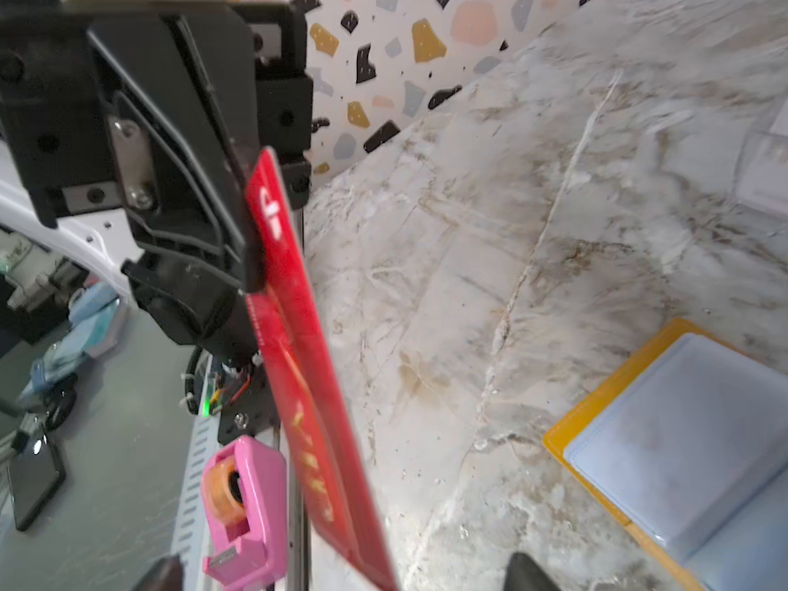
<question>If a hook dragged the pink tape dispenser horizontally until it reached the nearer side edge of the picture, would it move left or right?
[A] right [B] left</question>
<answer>[B]</answer>
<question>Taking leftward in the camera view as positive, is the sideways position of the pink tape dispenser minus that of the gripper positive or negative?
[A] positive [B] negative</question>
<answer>[A]</answer>
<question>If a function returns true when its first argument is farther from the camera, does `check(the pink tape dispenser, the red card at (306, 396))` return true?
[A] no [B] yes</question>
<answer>[B]</answer>
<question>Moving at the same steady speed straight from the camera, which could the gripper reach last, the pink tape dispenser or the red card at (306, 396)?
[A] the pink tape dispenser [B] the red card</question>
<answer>[A]</answer>
